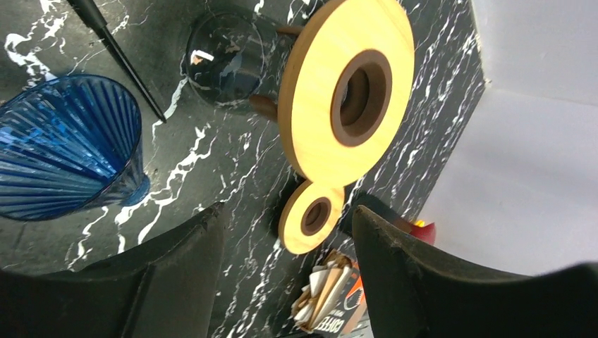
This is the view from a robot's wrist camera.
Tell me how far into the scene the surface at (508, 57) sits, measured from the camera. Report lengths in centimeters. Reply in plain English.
The depth of the surface at (508, 57) is 69.8 centimeters.
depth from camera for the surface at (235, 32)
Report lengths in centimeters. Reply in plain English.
The z-distance from the camera to the surface at (235, 32) is 26.2 centimeters.
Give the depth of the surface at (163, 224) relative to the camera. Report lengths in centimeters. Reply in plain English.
Measured from the camera, the surface at (163, 224) is 29.3 centimeters away.
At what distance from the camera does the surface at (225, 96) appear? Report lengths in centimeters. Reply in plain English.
The z-distance from the camera to the surface at (225, 96) is 28.2 centimeters.
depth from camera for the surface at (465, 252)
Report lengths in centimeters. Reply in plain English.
The camera's distance to the surface at (465, 252) comes out to 78.2 centimeters.
